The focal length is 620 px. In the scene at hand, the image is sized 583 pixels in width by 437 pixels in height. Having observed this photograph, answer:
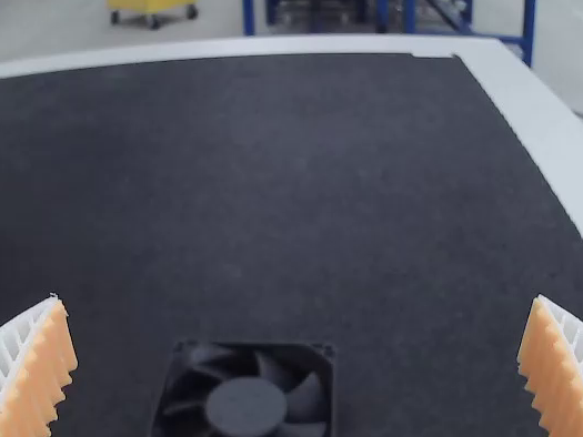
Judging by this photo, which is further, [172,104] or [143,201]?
[172,104]

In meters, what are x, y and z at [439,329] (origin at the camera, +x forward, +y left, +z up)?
(0.391, -0.098, -0.074)

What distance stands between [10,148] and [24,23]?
13.879ft

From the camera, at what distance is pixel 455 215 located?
1.690 feet

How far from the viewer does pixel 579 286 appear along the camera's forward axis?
419 mm

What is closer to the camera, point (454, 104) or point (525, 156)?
point (525, 156)

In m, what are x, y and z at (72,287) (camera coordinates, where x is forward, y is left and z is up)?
(0.443, 0.168, -0.053)

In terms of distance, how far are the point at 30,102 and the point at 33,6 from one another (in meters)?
4.646

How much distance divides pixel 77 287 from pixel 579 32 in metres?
4.318

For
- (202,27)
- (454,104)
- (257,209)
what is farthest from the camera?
(202,27)

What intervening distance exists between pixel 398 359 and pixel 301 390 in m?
0.082

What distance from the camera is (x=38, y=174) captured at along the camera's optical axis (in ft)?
2.027

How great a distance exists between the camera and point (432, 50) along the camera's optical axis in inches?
38.45

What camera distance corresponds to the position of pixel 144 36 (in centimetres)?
345.7

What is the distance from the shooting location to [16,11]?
467.6 centimetres

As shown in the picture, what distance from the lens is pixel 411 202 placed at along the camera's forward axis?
0.536 m

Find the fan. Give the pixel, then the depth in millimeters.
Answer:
(239, 408), 301 millimeters

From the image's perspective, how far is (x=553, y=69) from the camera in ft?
9.965
